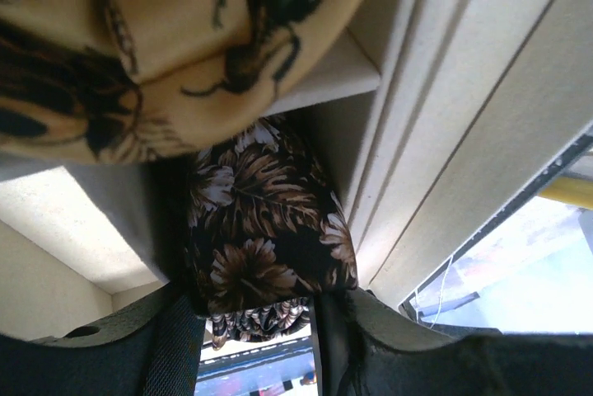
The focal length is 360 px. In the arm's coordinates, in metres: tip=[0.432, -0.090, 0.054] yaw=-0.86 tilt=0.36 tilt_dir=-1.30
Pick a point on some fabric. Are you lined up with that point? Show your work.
Fabric: at (269, 249)
Going straight down, the gripper lands at: (265, 261)
Gap right in the picture ≈ -0.004 m
Gap up in the picture ≈ 0.061 m
Picture right, in the arm's axes = (cos(yaw), sin(yaw)) = (cos(-0.86), sin(-0.86)) = (0.652, -0.758)
Picture up, in the arm's axes = (-sin(yaw), cos(yaw)) = (0.758, 0.652)
Move = gap right * picture right + gap up * picture up = -0.004 * (0.652, -0.758) + 0.061 * (0.758, 0.652) = (0.044, 0.043) m
Goal = tip + move = (0.432, -0.090) + (0.044, 0.043) = (0.476, -0.047) m
Distance to move = sqrt(0.044^2 + 0.043^2) = 0.062 m
Lined up (within 0.02 m)? 0.062 >= 0.02, so no
